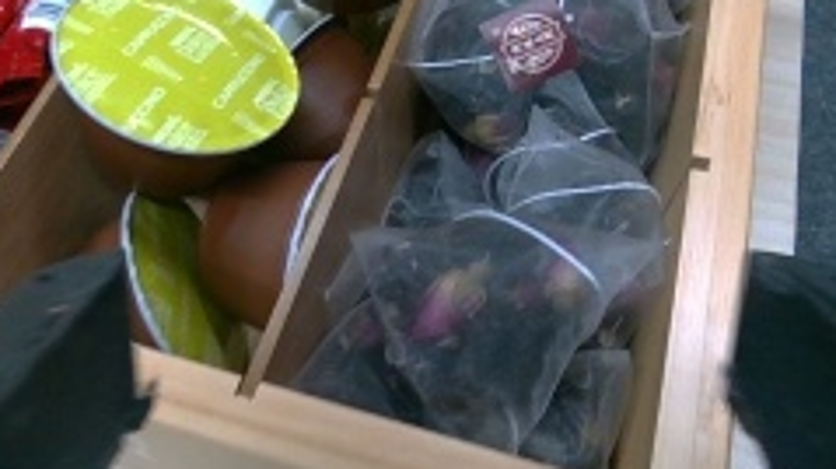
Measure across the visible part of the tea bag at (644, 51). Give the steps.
Real size ≈ 2.7 cm
Edge pixels: (585, 87), (684, 28)
Size in pixels = √((684 − 585)² + (87 − 28)²) = 115 px
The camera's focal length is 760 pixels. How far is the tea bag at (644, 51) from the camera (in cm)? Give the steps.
Depth = focal length × real size ÷ size in pixels = 760 × 2.7 ÷ 115 = 17.8 cm
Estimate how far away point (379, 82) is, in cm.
16.7
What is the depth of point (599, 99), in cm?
18.9
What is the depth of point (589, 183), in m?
0.169
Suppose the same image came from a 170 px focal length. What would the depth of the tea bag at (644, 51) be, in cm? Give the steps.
Depth = focal length × real size ÷ size in pixels = 170 × 2.7 ÷ 115 = 4.0 cm
